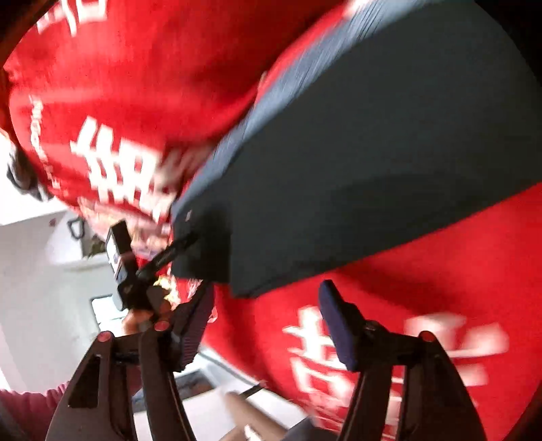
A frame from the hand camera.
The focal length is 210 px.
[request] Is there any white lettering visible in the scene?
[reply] Yes, there is.
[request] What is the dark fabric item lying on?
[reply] A red cloth with white characters
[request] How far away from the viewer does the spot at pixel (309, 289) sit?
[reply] I'd say 18.8 cm.
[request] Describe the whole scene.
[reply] A dark fabric item with a blue-gray edge lies across a bright red cloth printed with large white characters. Two black gripper fingers reach in from the bottom of the view. At the left, a hand is next to a black device, with a pale, blurry room behind it.
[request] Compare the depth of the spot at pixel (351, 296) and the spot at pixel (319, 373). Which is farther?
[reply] That would be the spot at pixel (319, 373).
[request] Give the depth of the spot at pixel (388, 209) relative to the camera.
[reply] The camera is 11.7 cm from the spot at pixel (388, 209).
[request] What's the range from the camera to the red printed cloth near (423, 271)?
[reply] About 10.1 cm from the camera.
